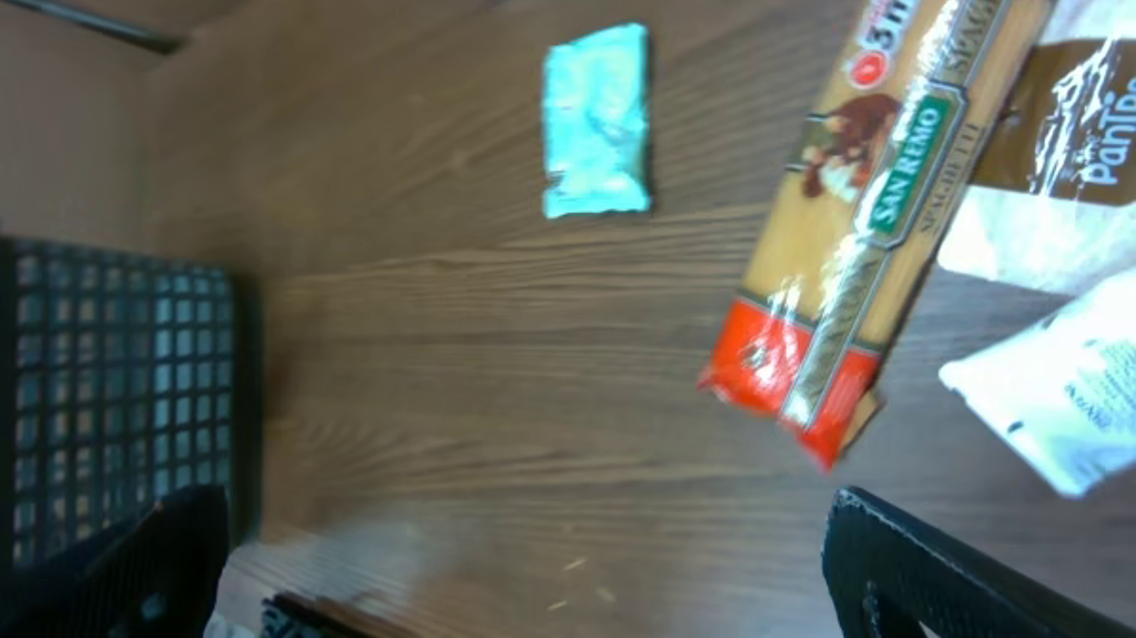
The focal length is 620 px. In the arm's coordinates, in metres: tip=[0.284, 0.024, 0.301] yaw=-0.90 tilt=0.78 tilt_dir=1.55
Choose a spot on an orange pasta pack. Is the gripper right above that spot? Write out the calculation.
Orange pasta pack: pixel (901, 118)
Spot straight below the gripper: (858, 378)
Offset right in the picture ~ 0.024 m
Offset up in the picture ~ 0.132 m
Picture right, in the arm's axes = (cos(yaw), sin(yaw)) = (cos(-0.90), sin(-0.90)) = (0.622, -0.783)
Picture up, in the arm's axes = (-sin(yaw), cos(yaw)) = (0.783, 0.622)
Move = offset right * picture right + offset up * picture up = 0.024 * (0.622, -0.783) + 0.132 * (0.783, 0.622) = (0.118, 0.063) m
New position = tip + move = (0.284, 0.024) + (0.118, 0.063) = (0.402, 0.087) m
Distance to move = sqrt(0.118**2 + 0.063**2) = 0.134 m
Lined up (within 0.02 m)? 0.134 >= 0.02, so no
